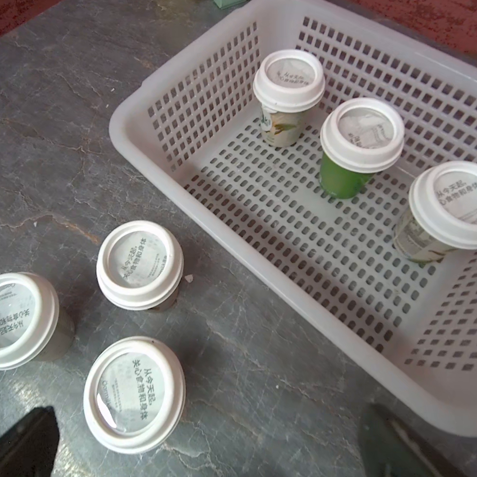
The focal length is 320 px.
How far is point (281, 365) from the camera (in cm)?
29.7
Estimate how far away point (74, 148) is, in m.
0.421
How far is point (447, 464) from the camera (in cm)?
6.8
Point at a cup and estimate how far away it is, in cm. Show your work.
Position in the image: (290, 73)
Edge pixels: (254, 78), (309, 110)
Span in pixels = √((309 - 254)² + (110 - 78)²) = 64 px
True span ≈ 6.4 cm
Distance = focal length × true span / span in pixels = 320 × 6.4 / 64 = 32.0 cm
